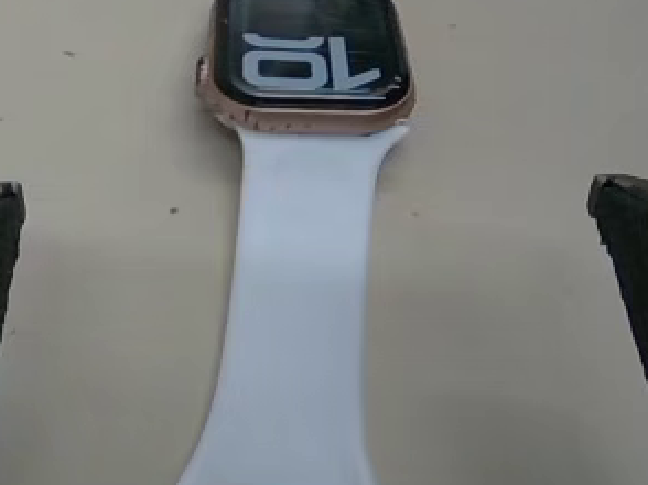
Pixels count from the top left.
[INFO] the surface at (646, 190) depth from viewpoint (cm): 9.6
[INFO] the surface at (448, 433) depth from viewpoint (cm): 12.2
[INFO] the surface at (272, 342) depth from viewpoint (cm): 12.8
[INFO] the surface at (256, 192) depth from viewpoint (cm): 14.1
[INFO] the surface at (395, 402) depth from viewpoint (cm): 12.5
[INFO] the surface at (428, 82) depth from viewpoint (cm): 16.1
